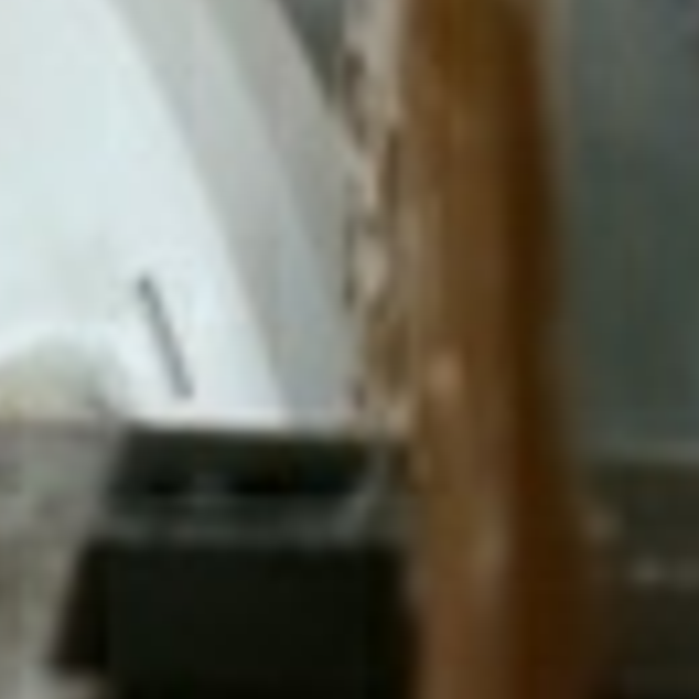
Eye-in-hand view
Question: Which one's nearer, point (x=274, y=26) or point (x=16, y=112)? Answer in a sentence.
Answer: Between point (x=274, y=26) and point (x=16, y=112), the one closer to the camera is point (x=274, y=26).

Question: Estimate how far point (x=672, y=274) lies from point (x=16, y=112) in the physical scene. (Unit: centimeters) Answer in a sentence.
Answer: The estimated distance from point (x=672, y=274) to point (x=16, y=112) is 10.1 centimetres.

Question: Find the distance between point (x=26, y=69) and the camera. (Unit: centimeters) Answer in a sentence.
Answer: The estimated depth of point (x=26, y=69) from the camera is 21.7 centimetres.

Question: I want to know how far point (x=134, y=371) is from the camera. (Unit: centimeters) Answer in a sentence.
Answer: Point (x=134, y=371) sits 21.6 centimetres from the camera.

Question: what is distance of point (x=198, y=295) to the camera
(Unit: centimeters) Answer in a sentence.
Answer: From where the picture was taken, point (x=198, y=295) is about 20.0 centimetres away.

Question: What is the true 3D distance from point (x=198, y=295) to point (x=145, y=220)? (Unit: centimeters) Answer in a sentence.
Answer: The actual distance between point (x=198, y=295) and point (x=145, y=220) is close to 1.5 centimetres.

Question: Figure out whether point (x=672, y=274) or point (x=145, y=220) is nearer the camera. Answer in a sentence.
Answer: In the comparison between point (x=145, y=220) and point (x=672, y=274), the closer to the camera is point (x=145, y=220).

